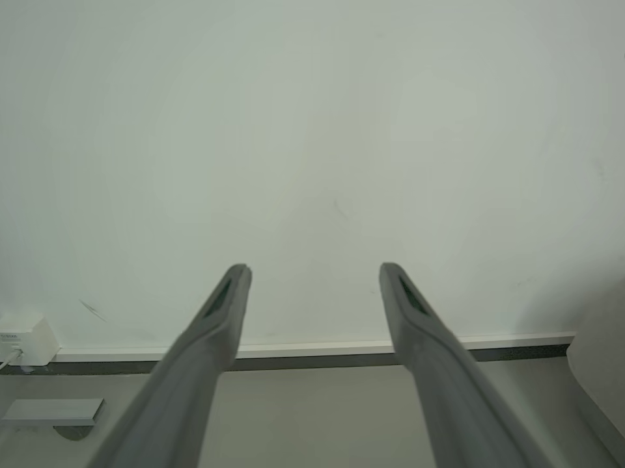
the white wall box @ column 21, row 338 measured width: 102 mm
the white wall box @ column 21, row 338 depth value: 564 mm
